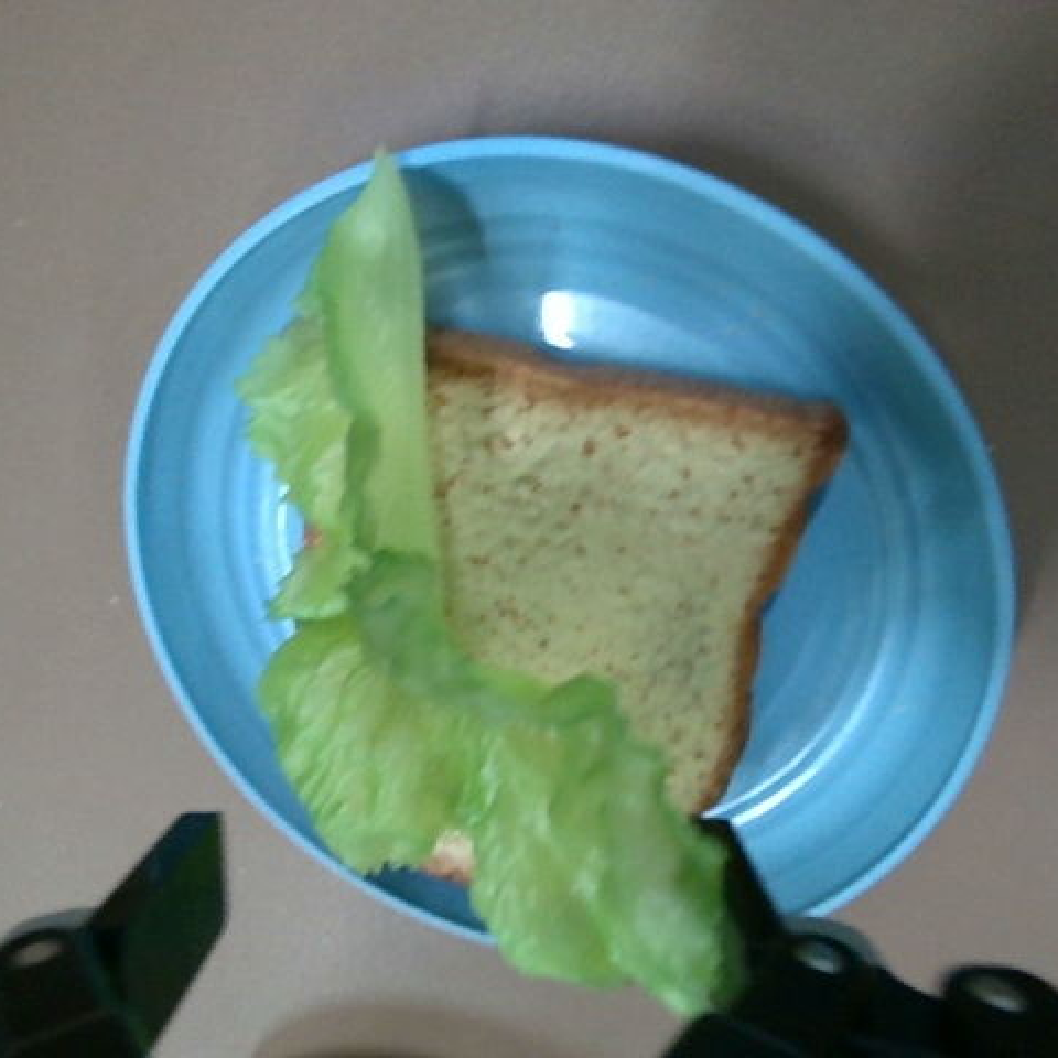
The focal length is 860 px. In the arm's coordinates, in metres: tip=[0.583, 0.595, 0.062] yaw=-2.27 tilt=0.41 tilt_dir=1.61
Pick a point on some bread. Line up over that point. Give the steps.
Bread: at (627, 508)
Spot straight below the gripper: (465, 842)
Error right in the image: about 0.022 m
Error up in the image: about 0.055 m
Image right, in the arm's axes = (cos(yaw), sin(yaw)) = (cos(-2.27), sin(-2.27)) = (-0.644, -0.765)
Image up, in the arm's axes = (-sin(yaw), cos(yaw)) = (0.765, -0.644)
Move = error right * image right + error up * image up = 0.022 * (-0.644, -0.765) + 0.055 * (0.765, -0.644) = (0.028, -0.052) m
New position = tip + move = (0.583, 0.595) + (0.028, -0.052) = (0.611, 0.543) m
Distance to move = sqrt(0.028^2 + (-0.052)^2) = 0.059 m
Lined up to begin with (within 0.02 m)? 0.059 >= 0.02, so no
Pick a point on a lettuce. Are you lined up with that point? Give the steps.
Lettuce: at (411, 743)
Spot straight below the gripper: (465, 842)
Error right in the image: about -0.012 m
Error up in the image: about 0.017 m
Image right, in the arm's axes = (cos(yaw), sin(yaw)) = (cos(-2.27), sin(-2.27)) = (-0.644, -0.765)
Image up, in the arm's axes = (-sin(yaw), cos(yaw)) = (0.765, -0.644)
Move = error right * image right + error up * image up = -0.012 * (-0.644, -0.765) + 0.017 * (0.765, -0.644) = (0.021, -0.002) m
New position = tip + move = (0.583, 0.595) + (0.021, -0.002) = (0.604, 0.593) m
Distance to move = sqrt(0.021^2 + (-0.002)^2) = 0.021 m
Lined up (within 0.02 m)? 0.021 >= 0.02, so no
